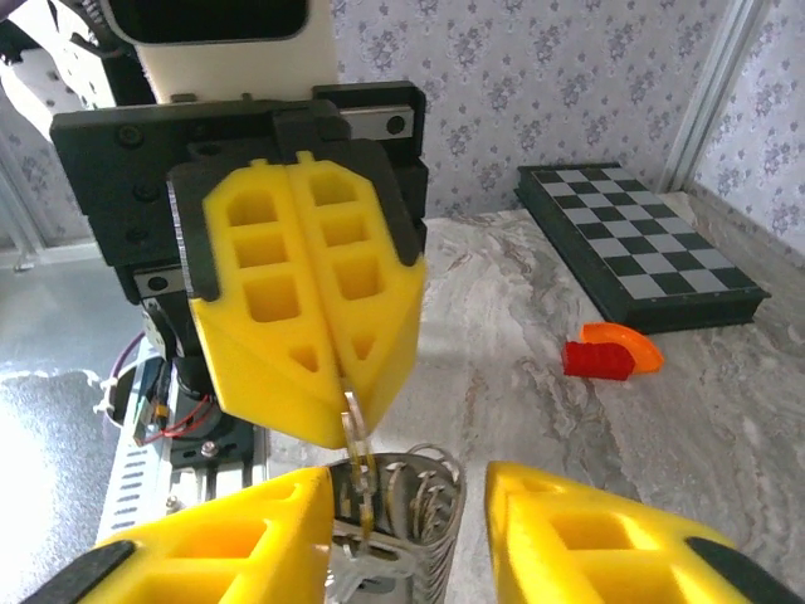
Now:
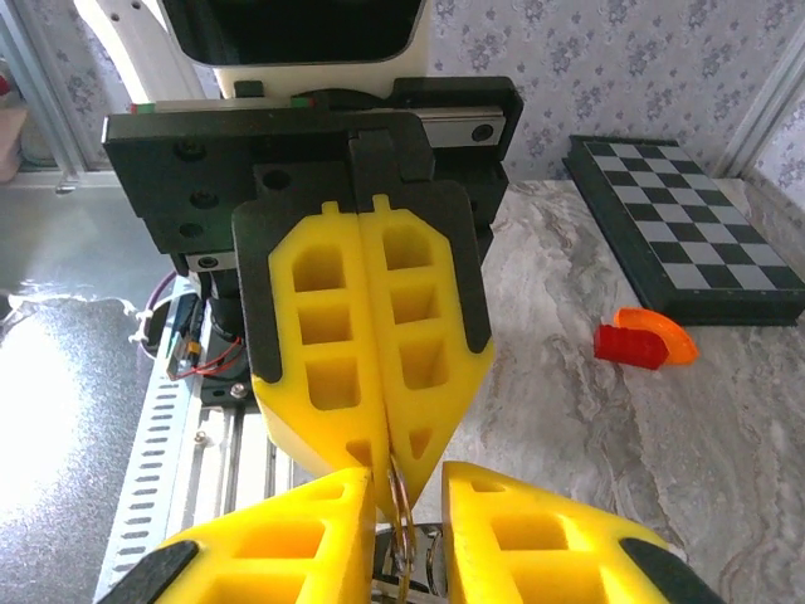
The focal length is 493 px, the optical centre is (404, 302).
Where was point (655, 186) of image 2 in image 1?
[604, 206]
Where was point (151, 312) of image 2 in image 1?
[116, 380]
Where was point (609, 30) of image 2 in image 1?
[539, 68]
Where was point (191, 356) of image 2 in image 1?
[159, 420]
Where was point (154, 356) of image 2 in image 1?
[120, 424]
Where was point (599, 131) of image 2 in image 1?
[545, 161]
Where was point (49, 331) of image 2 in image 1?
[9, 411]
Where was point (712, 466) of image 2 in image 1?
[691, 468]
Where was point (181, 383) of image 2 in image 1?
[150, 448]
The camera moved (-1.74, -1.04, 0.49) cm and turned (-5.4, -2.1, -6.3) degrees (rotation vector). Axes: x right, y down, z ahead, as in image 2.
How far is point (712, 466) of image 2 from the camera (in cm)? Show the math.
Same point in image 1: (691, 468)
Lens distortion: small
With the camera's turn undone = (691, 468) rotated by (5.4, 2.1, 6.3) degrees = (689, 452)
Disparity in x = 689 − 712 = -23 px
Pixels from centre = 689 − 404 = 285 px
Depth = (focal length × move right − pixels from centre × move ahead) / disparity = (493 × (-1.74) − 285 × 0.49) / (-23) = (-857.82 − 139.65) / (-23) = -997.47 / (-23) = 43.4 cm
